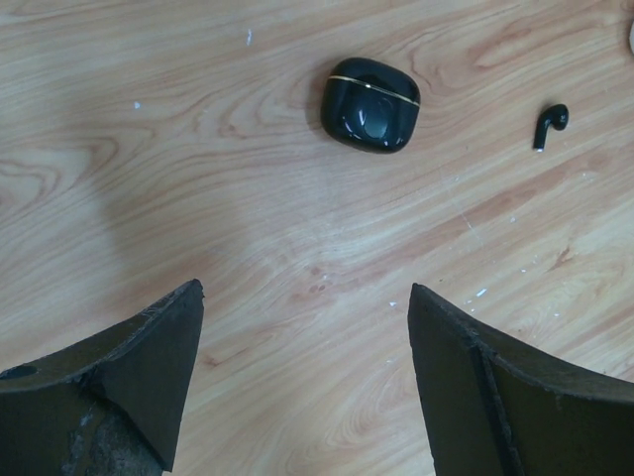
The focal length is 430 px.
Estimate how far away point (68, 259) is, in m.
0.206
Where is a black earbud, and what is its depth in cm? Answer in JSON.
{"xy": [553, 118], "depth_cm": 27.7}
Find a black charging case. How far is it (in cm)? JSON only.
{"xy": [372, 94], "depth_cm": 21.6}
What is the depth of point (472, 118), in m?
0.265
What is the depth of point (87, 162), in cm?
20.0
